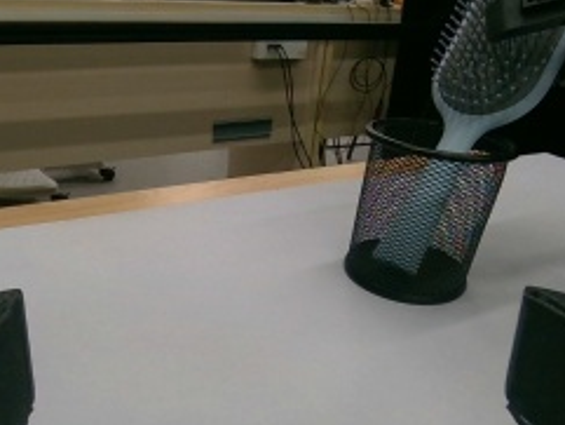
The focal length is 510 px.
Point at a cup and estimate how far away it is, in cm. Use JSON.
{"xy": [430, 189], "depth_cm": 29.4}
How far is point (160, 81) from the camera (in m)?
1.435
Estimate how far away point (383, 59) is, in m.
1.646
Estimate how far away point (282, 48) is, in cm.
149.9
